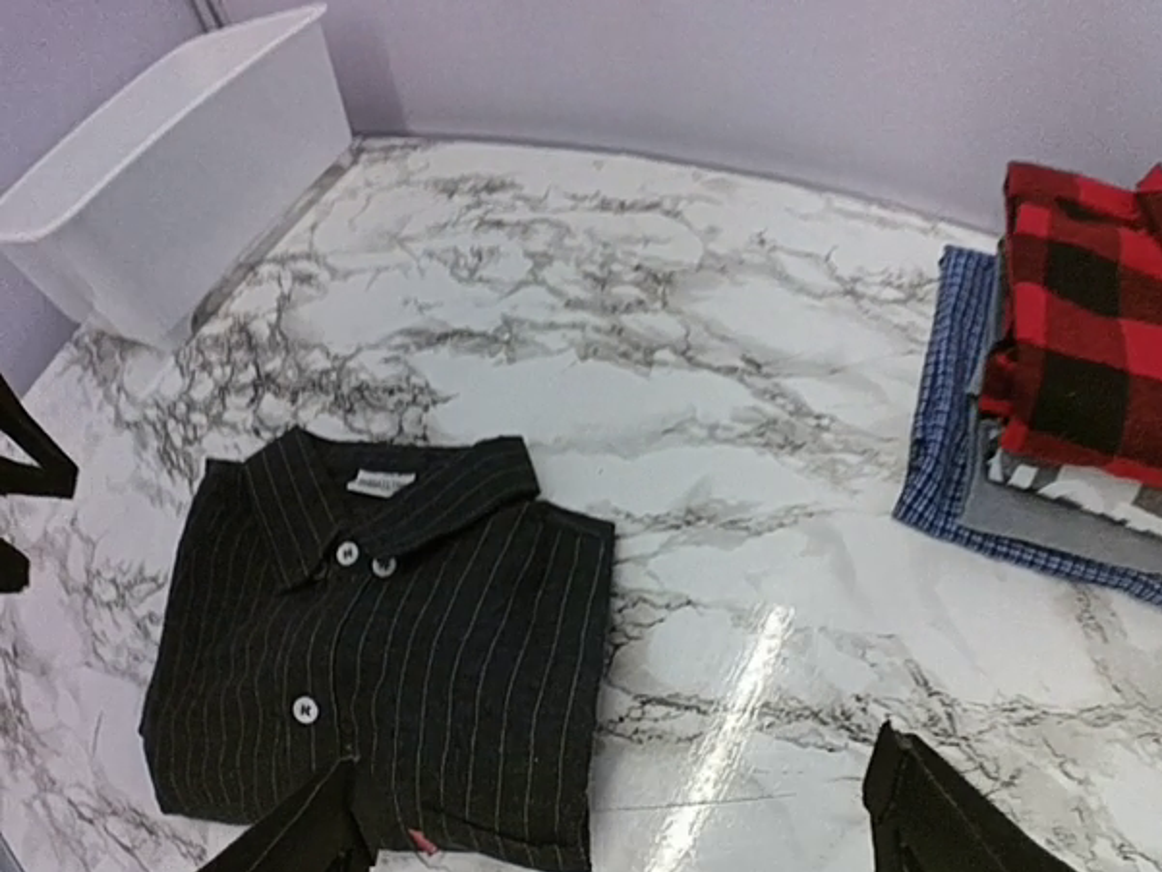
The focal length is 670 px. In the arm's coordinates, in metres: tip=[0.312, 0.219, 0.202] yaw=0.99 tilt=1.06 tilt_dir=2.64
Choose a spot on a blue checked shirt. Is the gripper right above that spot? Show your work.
Blue checked shirt: pixel (946, 455)
Going straight down, the gripper lands at: (670, 837)
Error right in the image ≈ 0.151 m
Error up in the image ≈ 0.162 m
Image right, in the arm's axes = (cos(yaw), sin(yaw)) = (cos(0.99), sin(0.99)) = (0.549, 0.836)
Image up, in the arm's axes = (-sin(yaw), cos(yaw)) = (-0.836, 0.549)
Move = error right * image right + error up * image up = 0.151 * (0.549, 0.836) + 0.162 * (-0.836, 0.549) = (-0.053, 0.215) m
New position = tip + move = (0.312, 0.219) + (-0.053, 0.215) = (0.259, 0.434) m
Length of the move = sqrt((-0.053)^2 + 0.215^2) = 0.221 m
Lined up (within 0.02 m)? 0.221 >= 0.02, so no
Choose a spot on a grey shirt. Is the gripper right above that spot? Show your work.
Grey shirt: pixel (1083, 521)
Going straight down, the gripper lands at: (670, 837)
Error right in the image ≈ 0.202 m
Error up in the image ≈ 0.106 m
Image right, in the arm's axes = (cos(yaw), sin(yaw)) = (cos(0.99), sin(0.99)) = (0.549, 0.836)
Image up, in the arm's axes = (-sin(yaw), cos(yaw)) = (-0.836, 0.549)
Move = error right * image right + error up * image up = 0.202 * (0.549, 0.836) + 0.106 * (-0.836, 0.549) = (0.022, 0.227) m
New position = tip + move = (0.312, 0.219) + (0.022, 0.227) = (0.334, 0.446) m
Length of the move = sqrt(0.022^2 + 0.227^2) = 0.228 m
Lined up (within 0.02 m)? 0.228 >= 0.02, so no
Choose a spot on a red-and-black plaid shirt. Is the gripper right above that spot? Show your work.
Red-and-black plaid shirt: pixel (1112, 329)
Going straight down, the gripper lands at: (670, 837)
Error right in the image ≈ 0.205 m
Error up in the image ≈ 0.156 m
Image right, in the arm's axes = (cos(yaw), sin(yaw)) = (cos(0.99), sin(0.99)) = (0.549, 0.836)
Image up, in the arm's axes = (-sin(yaw), cos(yaw)) = (-0.836, 0.549)
Move = error right * image right + error up * image up = 0.205 * (0.549, 0.836) + 0.156 * (-0.836, 0.549) = (-0.018, 0.257) m
New position = tip + move = (0.312, 0.219) + (-0.018, 0.257) = (0.294, 0.476) m
Length of the move = sqrt((-0.018)^2 + 0.257^2) = 0.258 m
Lined up (within 0.02 m)? 0.258 >= 0.02, so no
